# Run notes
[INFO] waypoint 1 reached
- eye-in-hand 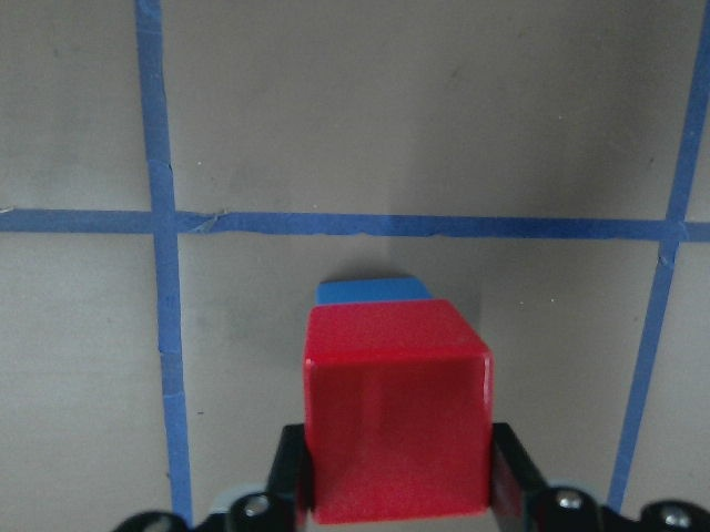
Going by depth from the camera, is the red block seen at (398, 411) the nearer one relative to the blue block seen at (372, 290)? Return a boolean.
True
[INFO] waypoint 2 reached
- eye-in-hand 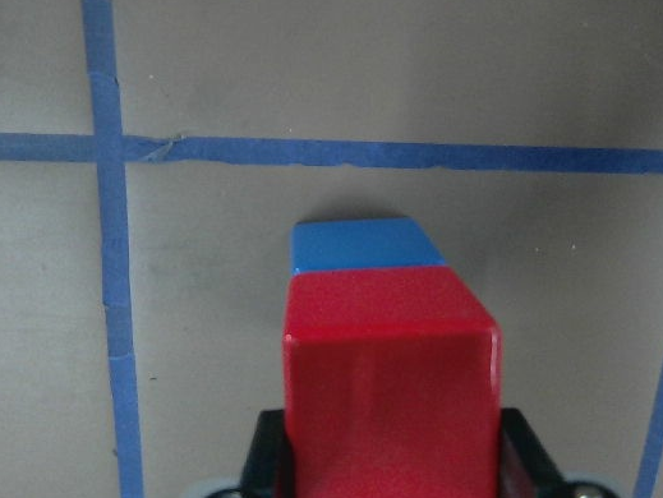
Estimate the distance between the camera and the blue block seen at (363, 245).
19.4 centimeters.
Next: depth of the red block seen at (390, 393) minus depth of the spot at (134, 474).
-12.9 centimeters.
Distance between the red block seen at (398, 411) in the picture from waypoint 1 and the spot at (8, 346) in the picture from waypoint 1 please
19.8 centimeters.
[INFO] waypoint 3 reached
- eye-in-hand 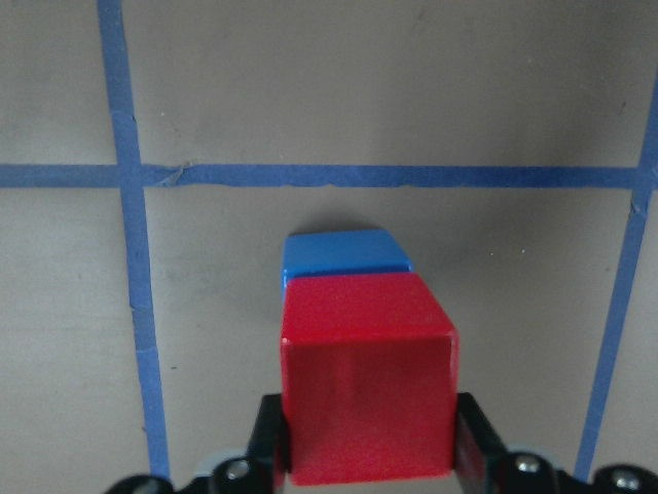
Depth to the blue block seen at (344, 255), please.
18.9 centimeters.
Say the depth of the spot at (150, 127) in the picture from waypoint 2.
21.4 centimeters.
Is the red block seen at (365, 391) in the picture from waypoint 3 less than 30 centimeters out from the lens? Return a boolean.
True
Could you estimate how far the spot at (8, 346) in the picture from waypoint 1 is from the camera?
23.2 centimeters.
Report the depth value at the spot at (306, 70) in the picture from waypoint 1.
21.2 centimeters.
